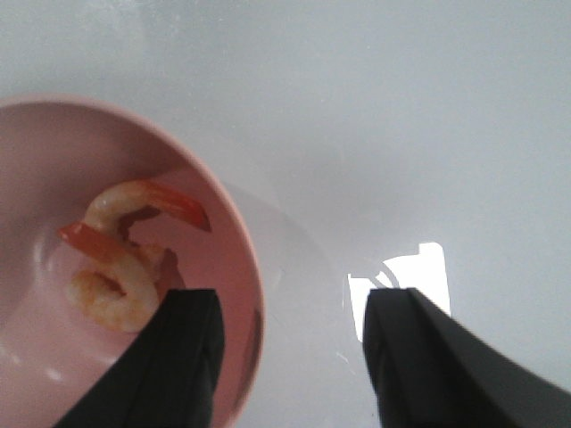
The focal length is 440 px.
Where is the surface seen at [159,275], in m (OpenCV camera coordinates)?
(-0.053, 0.030, 0.187)

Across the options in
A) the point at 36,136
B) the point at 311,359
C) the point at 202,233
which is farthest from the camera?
the point at 311,359

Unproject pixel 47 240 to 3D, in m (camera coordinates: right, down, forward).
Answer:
(-0.101, 0.016, 0.189)

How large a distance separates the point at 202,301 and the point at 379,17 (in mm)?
148

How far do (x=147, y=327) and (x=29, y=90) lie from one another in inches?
5.96

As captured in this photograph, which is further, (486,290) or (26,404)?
(486,290)

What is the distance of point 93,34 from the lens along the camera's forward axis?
0.19 meters

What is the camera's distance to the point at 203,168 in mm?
143

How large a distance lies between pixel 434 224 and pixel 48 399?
0.18 metres

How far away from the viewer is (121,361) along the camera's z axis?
3.33 inches

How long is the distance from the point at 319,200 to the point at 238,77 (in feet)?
0.21

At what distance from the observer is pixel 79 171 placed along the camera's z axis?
17.7 cm

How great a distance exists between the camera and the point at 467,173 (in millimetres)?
195

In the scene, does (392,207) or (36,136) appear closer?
(36,136)

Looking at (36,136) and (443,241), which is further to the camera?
(443,241)

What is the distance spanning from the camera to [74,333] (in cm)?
19.6

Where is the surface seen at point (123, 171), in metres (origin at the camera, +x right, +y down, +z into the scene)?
(-0.064, -0.013, 0.177)

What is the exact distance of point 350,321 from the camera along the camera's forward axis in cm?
20.2

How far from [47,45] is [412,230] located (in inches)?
7.09

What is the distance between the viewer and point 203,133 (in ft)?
0.63

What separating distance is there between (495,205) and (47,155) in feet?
0.61

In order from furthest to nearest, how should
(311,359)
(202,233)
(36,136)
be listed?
1. (311,359)
2. (202,233)
3. (36,136)

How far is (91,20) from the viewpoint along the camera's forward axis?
0.629 feet
